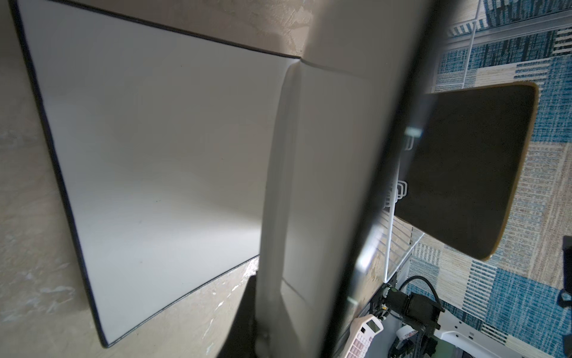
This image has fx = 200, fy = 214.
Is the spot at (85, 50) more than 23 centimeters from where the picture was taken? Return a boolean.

False

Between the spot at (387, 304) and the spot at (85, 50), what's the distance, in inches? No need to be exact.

About 33 inches, straight-line.

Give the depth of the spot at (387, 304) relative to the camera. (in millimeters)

Depth: 632 millimeters.

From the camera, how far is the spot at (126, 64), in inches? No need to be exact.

Close to 6 inches.

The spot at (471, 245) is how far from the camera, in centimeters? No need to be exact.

26 centimeters from the camera.

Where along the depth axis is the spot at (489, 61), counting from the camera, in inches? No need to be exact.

The depth is 25 inches.

